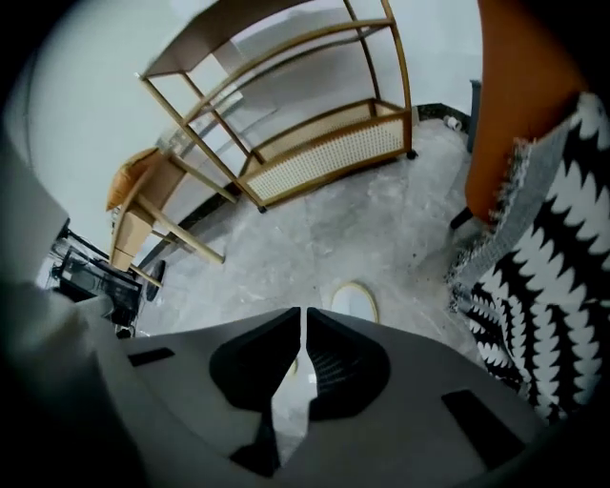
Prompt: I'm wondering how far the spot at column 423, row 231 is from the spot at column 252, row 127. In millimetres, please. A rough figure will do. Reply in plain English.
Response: My estimate is 783 mm.

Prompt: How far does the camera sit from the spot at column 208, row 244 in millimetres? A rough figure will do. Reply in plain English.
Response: Around 744 mm.

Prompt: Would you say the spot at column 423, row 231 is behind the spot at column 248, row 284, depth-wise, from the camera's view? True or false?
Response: false

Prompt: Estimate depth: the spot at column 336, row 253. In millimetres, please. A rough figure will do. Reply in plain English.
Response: Around 397 mm.

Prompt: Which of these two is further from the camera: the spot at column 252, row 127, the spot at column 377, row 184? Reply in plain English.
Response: That would be the spot at column 252, row 127.

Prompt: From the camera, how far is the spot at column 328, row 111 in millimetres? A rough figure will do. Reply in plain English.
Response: Maybe 514 mm.

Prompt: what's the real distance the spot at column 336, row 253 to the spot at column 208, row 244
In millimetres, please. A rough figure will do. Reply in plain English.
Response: roughly 737 mm

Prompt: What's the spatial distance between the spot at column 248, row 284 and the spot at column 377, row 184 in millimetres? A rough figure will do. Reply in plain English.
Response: Somewhere around 569 mm.

